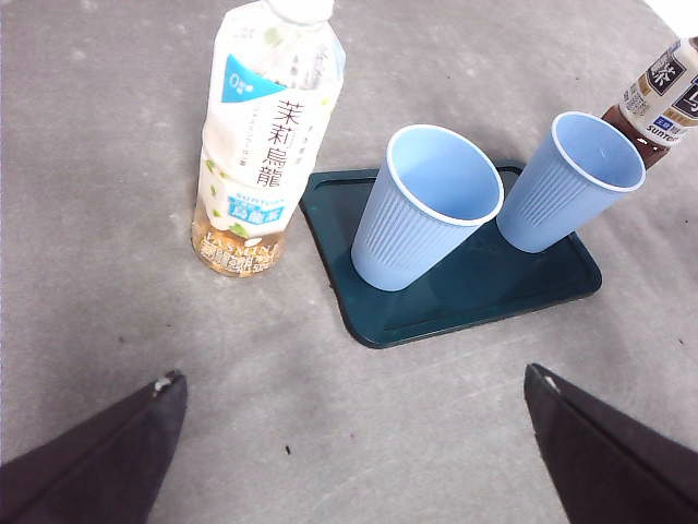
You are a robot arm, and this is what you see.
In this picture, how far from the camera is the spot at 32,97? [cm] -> 38.6 centimetres.
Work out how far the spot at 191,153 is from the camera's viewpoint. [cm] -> 40.9 centimetres.
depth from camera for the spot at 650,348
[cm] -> 46.5 centimetres.
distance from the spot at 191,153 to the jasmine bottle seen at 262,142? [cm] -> 18.4 centimetres.
